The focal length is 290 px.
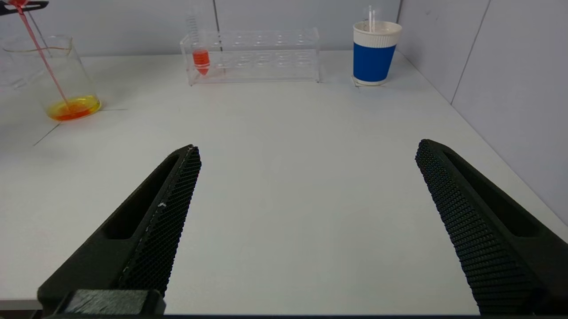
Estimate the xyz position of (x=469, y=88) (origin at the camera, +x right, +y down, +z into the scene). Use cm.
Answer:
(25.8, -10.6, 40.4)

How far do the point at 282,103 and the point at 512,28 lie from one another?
30.0 cm

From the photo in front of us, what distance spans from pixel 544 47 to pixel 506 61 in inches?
1.88

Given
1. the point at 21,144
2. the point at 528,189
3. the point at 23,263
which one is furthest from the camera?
the point at 21,144

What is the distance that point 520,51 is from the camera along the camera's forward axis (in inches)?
12.35

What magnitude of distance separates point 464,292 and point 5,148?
54.3 cm

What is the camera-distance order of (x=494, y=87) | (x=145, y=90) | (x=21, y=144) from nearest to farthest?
(x=494, y=87) < (x=21, y=144) < (x=145, y=90)

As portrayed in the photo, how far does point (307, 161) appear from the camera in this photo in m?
0.345

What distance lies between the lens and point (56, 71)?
39.3 cm

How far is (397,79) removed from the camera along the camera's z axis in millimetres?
527

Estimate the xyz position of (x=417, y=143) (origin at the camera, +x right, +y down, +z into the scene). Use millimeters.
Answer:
(169, -25, 370)

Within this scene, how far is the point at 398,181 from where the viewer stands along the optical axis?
0.314 metres

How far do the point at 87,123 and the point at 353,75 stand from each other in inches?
17.14

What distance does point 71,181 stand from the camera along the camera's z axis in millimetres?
324

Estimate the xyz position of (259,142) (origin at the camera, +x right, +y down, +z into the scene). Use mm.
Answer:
(-35, -27, 378)

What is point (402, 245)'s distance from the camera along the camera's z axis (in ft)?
0.822

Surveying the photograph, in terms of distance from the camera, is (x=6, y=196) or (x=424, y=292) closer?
(x=424, y=292)

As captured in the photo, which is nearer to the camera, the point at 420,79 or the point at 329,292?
the point at 329,292

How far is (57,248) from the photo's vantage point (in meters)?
0.255

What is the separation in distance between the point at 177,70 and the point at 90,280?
0.589 meters

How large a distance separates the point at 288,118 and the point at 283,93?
0.082 meters

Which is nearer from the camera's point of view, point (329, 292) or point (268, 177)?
point (329, 292)

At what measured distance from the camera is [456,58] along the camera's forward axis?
1.409 feet
